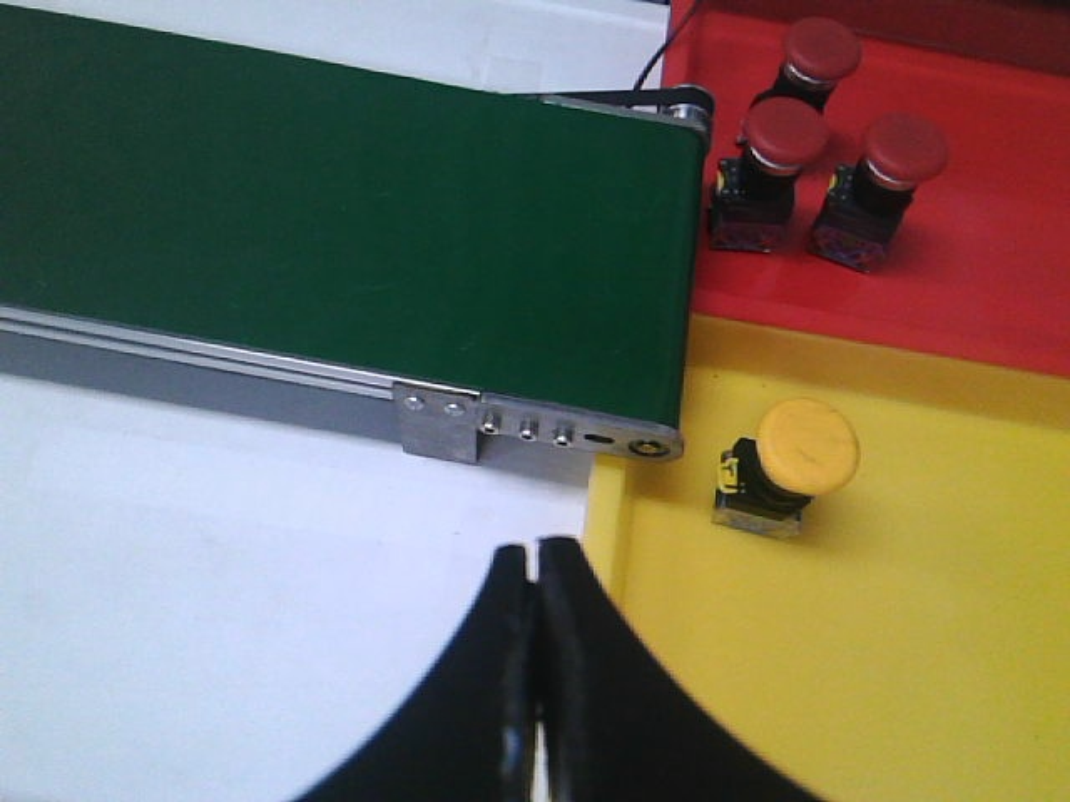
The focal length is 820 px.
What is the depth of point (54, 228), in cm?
32.6
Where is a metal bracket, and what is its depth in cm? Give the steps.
Location: (437, 416)
Opposite edges: (398, 415), (474, 428)
Size in pixels = sqrt((474 - 398)^2 + (428 - 415)^2) = 77 px
True size: about 3.1 cm
Depth = focal length * true size / size in pixels = 820 * 3.1 / 77 = 33.0 cm
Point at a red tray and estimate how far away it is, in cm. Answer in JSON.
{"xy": [972, 284], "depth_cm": 43.2}
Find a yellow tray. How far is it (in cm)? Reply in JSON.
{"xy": [886, 650], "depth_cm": 34.4}
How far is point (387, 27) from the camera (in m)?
0.489
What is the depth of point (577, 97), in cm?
38.6
